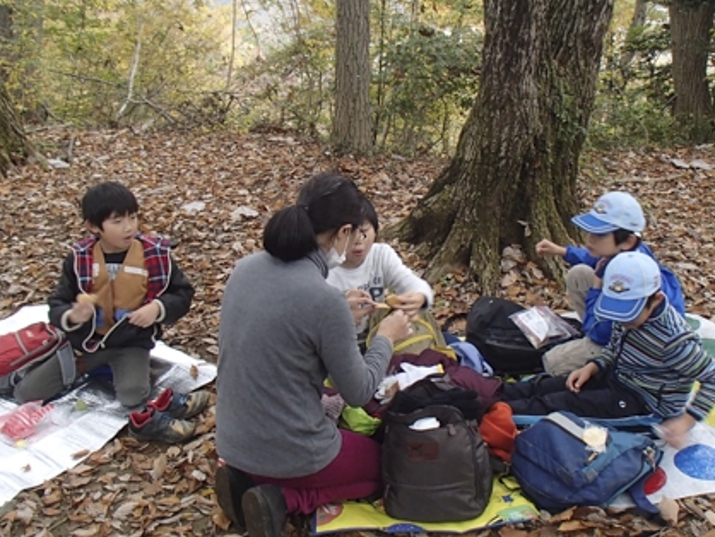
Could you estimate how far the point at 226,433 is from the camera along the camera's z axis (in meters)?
2.80

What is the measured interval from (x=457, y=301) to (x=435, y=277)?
29cm

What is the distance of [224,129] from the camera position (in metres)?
10.3

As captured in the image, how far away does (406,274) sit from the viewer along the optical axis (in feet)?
12.8

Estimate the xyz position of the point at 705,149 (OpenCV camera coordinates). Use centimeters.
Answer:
(510, -174, 909)

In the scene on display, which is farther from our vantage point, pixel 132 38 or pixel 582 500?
pixel 132 38

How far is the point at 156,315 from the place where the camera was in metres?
3.89

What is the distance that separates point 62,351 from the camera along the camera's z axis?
4.09 meters

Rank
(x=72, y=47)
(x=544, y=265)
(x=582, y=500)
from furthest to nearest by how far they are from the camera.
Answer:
(x=72, y=47) → (x=544, y=265) → (x=582, y=500)

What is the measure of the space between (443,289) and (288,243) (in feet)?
8.96

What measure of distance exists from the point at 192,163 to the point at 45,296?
3.35 meters

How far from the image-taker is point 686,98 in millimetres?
9941

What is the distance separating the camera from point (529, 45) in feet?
15.2

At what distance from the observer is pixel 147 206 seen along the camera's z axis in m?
6.95

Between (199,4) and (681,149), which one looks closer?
(681,149)

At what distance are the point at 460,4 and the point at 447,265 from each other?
20.0 ft

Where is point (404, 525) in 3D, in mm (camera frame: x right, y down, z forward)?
(225, 1217, 3005)

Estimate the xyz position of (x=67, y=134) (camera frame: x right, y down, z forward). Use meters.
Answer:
(-4.32, -2.01, 9.83)

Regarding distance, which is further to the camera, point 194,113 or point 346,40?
point 194,113

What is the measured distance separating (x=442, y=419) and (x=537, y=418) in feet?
2.60

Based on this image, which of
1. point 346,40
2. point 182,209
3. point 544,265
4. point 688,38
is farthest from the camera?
point 688,38

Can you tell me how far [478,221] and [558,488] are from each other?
8.53ft

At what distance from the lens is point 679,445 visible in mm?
3409
